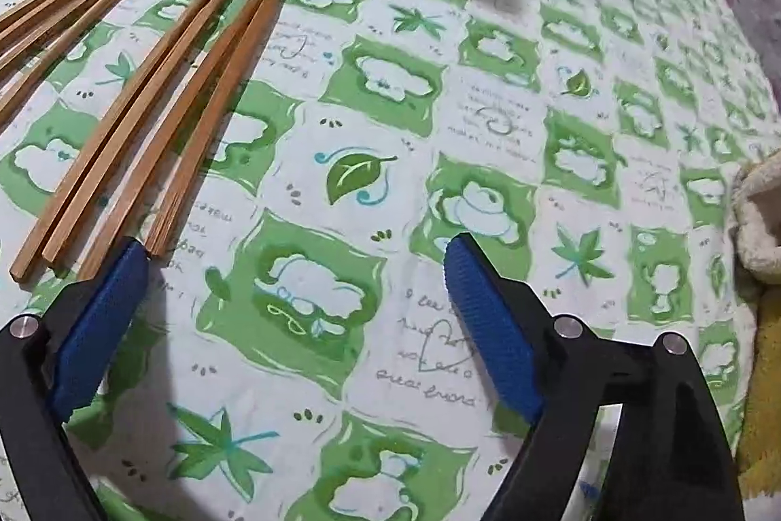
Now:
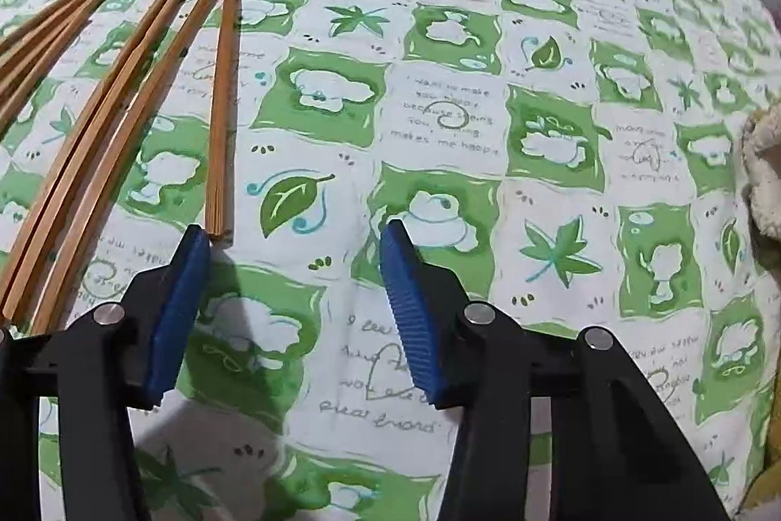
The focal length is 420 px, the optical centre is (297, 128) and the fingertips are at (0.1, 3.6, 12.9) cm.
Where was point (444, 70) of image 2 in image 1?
[493, 80]
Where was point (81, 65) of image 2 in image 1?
[142, 15]
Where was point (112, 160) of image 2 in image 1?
[179, 113]
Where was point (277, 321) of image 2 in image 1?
[341, 288]
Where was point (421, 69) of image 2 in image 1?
[473, 76]
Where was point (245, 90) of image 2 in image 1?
[313, 65]
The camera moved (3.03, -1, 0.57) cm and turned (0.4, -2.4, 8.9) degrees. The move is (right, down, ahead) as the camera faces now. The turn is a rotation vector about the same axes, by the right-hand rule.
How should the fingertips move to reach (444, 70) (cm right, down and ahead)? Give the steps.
Match in image 1: (493, 80)
Lens distortion: too large to triangulate
Depth by eye ~ 16.4 cm
Right of the camera ~ 6.1 cm
Down from the camera ~ -2.4 cm
Offset = (right, down, depth) - fingertips = (6.1, -2.4, 16.4) - (0.1, 3.6, 12.9) = (6.0, -6.0, 3.5) cm
Between the fingers? no
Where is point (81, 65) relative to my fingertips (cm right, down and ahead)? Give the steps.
Match in image 1: (142, 15)
Lens distortion: too large to triangulate
Depth by eye ~ 18.1 cm
Right of the camera ~ -10.3 cm
Down from the camera ~ -3.0 cm
Offset = (right, down, depth) - fingertips = (-10.3, -3.0, 18.1) - (0.1, 3.6, 12.9) = (-10.4, -6.6, 5.2) cm
Between the fingers? no
